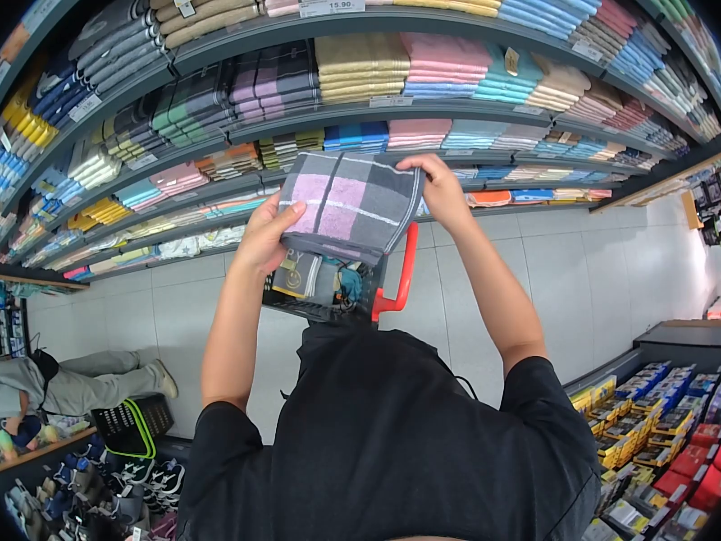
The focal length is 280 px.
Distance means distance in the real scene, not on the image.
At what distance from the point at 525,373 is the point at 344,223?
0.318 m

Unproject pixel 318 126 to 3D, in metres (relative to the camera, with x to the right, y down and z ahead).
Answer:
(-0.113, -0.386, 0.668)

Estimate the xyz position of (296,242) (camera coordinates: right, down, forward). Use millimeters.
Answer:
(-86, -38, 365)

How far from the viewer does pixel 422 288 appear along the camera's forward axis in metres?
1.535

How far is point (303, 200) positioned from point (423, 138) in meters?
0.606

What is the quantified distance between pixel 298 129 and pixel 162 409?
207.0 centimetres

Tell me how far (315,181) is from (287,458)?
33.4 cm

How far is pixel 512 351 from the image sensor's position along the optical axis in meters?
0.384

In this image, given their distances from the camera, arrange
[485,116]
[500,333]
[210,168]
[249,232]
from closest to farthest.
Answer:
[249,232] < [500,333] < [485,116] < [210,168]

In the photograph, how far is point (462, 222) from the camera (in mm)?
375

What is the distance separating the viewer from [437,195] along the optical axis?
1.240ft

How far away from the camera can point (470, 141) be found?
82.5cm

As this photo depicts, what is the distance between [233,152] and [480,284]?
0.737m

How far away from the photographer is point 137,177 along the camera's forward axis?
635 millimetres

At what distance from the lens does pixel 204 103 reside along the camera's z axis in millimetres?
433

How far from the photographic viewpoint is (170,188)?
800mm

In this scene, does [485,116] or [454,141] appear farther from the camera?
[454,141]

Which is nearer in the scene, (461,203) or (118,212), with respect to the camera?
(461,203)

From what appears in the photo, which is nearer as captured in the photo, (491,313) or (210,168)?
(491,313)

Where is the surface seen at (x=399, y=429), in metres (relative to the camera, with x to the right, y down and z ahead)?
(0.039, 0.159, 0.243)

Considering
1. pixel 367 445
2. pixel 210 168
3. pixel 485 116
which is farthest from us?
pixel 210 168

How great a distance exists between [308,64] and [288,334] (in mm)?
1407

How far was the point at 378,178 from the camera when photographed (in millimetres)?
376
